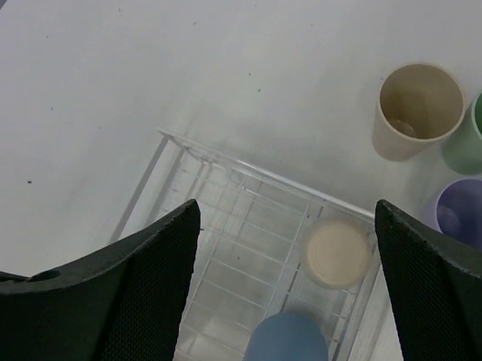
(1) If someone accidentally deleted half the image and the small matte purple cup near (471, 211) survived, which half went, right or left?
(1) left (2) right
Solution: (1) left
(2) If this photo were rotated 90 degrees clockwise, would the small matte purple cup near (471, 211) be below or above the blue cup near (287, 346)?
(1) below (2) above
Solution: (1) below
